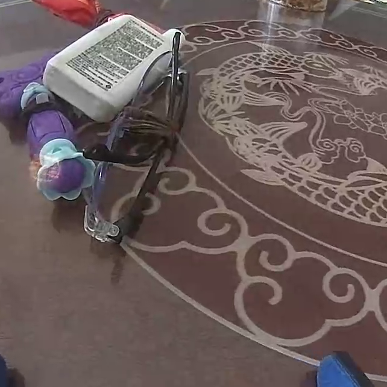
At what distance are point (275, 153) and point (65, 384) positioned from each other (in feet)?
0.47

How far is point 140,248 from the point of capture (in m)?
0.14

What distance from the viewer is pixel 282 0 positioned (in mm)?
389

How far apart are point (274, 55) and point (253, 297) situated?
21.1cm

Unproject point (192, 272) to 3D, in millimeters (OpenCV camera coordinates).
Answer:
(0, 29, 134)

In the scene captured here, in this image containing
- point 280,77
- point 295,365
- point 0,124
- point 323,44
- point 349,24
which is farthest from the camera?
point 349,24

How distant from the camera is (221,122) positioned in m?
0.20

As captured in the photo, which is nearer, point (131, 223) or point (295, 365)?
point (295, 365)

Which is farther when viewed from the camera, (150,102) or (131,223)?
(150,102)

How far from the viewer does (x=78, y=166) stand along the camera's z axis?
0.14 meters

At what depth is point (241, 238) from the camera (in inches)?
5.77

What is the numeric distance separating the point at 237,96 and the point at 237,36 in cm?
10.6

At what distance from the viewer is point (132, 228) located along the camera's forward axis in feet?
0.48

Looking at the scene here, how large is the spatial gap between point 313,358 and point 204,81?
0.586 ft

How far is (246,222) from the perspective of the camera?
152 millimetres

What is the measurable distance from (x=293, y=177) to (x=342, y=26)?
11.22 inches

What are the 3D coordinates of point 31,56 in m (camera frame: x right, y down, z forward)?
(-0.124, -0.112, 0.259)

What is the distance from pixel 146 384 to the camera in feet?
0.34

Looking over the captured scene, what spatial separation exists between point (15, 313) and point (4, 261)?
0.081 ft

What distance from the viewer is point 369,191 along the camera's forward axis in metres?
0.17

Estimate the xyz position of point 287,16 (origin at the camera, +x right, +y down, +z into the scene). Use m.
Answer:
(0.102, -0.192, 0.359)

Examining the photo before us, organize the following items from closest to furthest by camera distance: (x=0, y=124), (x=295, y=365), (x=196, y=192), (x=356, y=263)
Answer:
(x=295, y=365), (x=356, y=263), (x=196, y=192), (x=0, y=124)

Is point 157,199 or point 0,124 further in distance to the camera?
point 0,124
